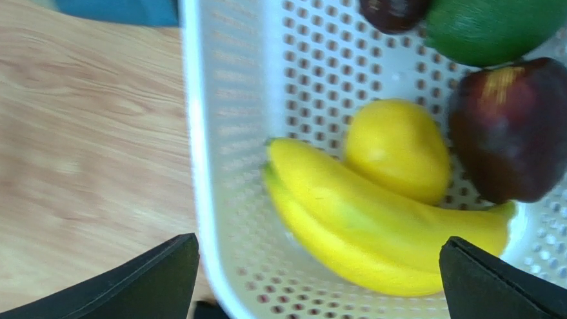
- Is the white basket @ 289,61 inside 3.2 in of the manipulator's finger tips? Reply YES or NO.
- NO
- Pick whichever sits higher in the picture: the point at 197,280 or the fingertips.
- the fingertips
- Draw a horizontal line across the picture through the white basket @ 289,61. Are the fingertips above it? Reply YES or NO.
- NO
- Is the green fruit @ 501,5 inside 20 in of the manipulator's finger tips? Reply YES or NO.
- YES
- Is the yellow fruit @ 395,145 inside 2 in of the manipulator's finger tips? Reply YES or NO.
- NO
